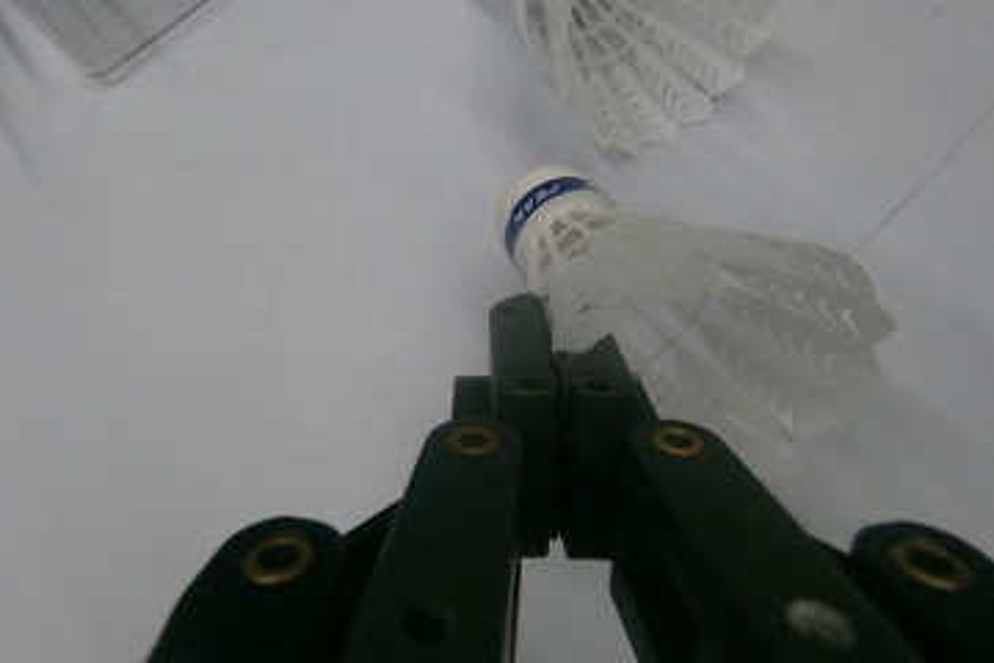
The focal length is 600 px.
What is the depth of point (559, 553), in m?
0.137
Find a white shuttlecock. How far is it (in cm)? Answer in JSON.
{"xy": [744, 316], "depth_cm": 11.7}
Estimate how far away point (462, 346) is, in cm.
16.1
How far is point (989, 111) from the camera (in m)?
0.159
